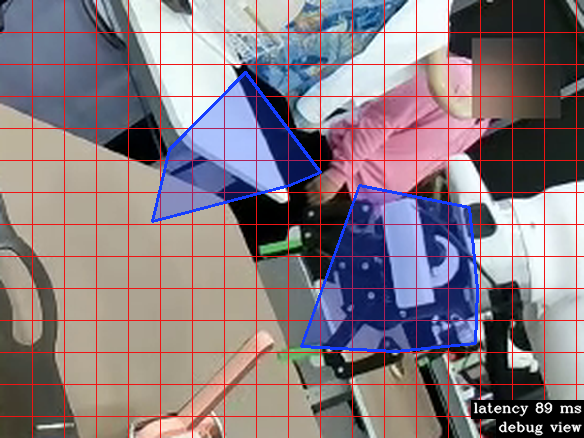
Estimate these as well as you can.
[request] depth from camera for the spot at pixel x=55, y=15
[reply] It's 3.13m away.
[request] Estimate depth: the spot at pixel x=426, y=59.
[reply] About 2.06m from the camera.
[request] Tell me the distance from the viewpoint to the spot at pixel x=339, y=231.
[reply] Roughly 0.65m.
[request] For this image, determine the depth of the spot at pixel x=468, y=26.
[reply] It's 3.84m away.
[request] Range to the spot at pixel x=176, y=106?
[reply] I'd estimate 1.36m.
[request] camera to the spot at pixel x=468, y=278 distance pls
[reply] Its depth is about 0.60m.
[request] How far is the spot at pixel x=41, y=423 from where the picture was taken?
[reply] Maybe 0.55m.
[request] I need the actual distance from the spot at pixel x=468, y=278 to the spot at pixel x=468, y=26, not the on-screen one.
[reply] Looks like 3.50m.
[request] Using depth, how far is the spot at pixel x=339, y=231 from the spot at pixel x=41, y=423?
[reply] It's about 0.29m.
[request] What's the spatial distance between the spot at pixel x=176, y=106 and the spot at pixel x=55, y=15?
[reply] My estimate is 2.06m.
